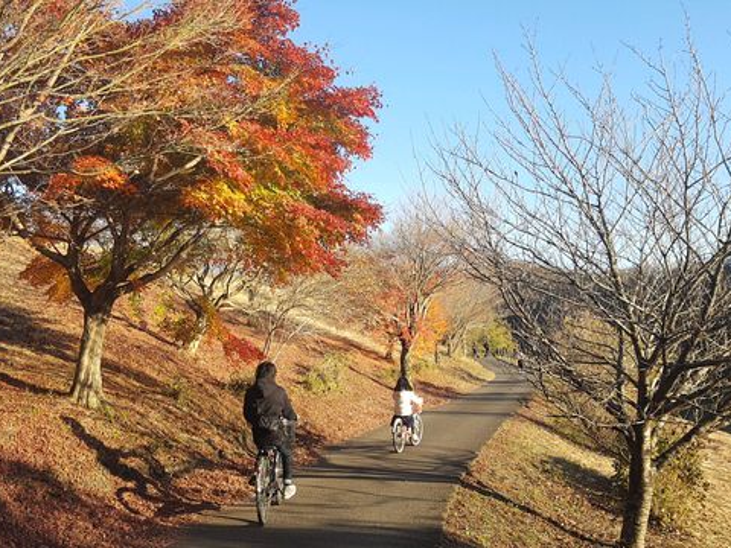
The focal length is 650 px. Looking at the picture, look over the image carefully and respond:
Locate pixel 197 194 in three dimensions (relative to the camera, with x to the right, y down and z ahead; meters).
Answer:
(-2.26, -1.08, 8.74)

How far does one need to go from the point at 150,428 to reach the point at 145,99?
565 centimetres

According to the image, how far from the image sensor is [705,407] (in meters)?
7.06

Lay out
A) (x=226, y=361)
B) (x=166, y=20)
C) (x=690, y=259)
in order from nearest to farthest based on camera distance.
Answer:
(x=690, y=259) → (x=166, y=20) → (x=226, y=361)

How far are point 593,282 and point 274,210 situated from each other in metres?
4.84

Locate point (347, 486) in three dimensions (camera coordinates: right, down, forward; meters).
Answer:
(-0.27, 3.23, 9.96)

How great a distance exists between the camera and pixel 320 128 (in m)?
11.3

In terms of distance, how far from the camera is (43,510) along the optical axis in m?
7.17

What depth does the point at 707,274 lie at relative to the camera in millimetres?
6380

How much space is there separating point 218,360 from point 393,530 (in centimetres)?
1406

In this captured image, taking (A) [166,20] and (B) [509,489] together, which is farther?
(B) [509,489]

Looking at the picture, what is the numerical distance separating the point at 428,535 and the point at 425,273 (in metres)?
22.4

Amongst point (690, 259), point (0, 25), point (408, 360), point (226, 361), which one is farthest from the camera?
point (408, 360)

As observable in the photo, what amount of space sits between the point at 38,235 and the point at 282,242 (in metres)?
3.79

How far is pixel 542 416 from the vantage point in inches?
964

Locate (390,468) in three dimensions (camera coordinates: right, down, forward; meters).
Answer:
(0.45, 3.49, 11.78)

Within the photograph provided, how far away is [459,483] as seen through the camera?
1057cm

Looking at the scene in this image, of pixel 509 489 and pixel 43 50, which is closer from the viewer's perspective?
pixel 43 50

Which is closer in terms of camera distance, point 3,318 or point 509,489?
point 509,489

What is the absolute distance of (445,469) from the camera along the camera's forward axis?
467 inches

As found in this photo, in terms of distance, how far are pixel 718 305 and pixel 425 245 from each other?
22.3m

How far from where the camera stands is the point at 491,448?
15.0 meters

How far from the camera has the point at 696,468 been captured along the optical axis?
1242 cm
